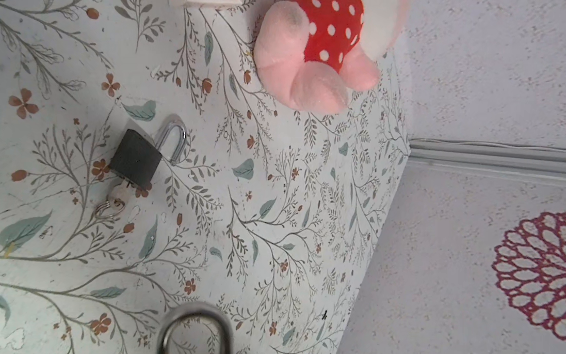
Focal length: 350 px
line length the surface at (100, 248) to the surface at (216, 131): 13 cm.
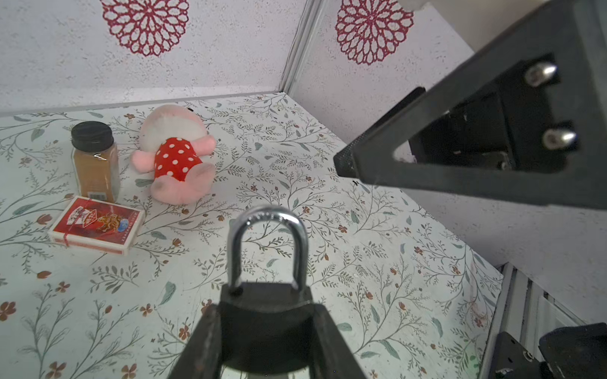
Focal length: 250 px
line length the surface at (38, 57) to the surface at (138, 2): 20 cm.
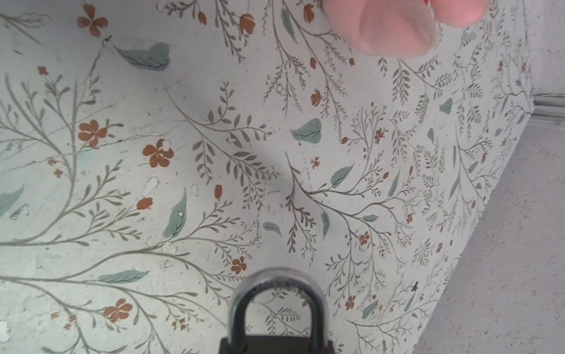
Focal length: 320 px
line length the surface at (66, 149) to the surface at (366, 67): 24 cm.
